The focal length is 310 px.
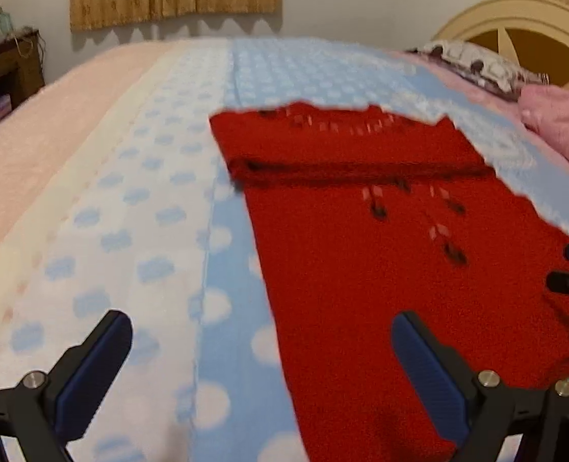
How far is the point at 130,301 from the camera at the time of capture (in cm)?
19.7

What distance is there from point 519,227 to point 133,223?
41.0cm

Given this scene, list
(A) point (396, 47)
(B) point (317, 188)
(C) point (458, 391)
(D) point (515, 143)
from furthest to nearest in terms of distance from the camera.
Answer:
(A) point (396, 47), (D) point (515, 143), (B) point (317, 188), (C) point (458, 391)

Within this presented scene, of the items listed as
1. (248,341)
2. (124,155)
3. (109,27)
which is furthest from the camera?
(109,27)

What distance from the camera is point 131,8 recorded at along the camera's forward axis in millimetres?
1522

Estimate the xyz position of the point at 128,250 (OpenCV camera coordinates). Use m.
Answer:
(-0.131, 0.017, 0.237)

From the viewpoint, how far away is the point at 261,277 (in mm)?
229

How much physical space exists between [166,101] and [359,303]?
51.7cm

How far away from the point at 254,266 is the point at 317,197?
4.27 inches

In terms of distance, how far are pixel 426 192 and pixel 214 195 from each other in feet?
0.78

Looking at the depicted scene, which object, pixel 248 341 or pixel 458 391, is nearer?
pixel 458 391

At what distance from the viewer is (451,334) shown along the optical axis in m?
0.18

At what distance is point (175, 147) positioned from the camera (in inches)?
15.43

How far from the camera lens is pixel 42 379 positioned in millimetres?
58

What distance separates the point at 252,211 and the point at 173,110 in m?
0.33

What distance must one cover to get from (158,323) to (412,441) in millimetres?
169

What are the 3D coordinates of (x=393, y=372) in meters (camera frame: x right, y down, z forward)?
(0.064, 0.081, 0.159)

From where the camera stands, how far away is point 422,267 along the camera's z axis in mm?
232

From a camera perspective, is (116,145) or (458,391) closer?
(458,391)

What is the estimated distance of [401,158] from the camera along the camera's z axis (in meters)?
0.40

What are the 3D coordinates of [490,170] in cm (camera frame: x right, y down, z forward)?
(30.6, -8.5, 37.9)

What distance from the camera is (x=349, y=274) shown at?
0.740ft

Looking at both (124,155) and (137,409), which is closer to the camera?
(137,409)
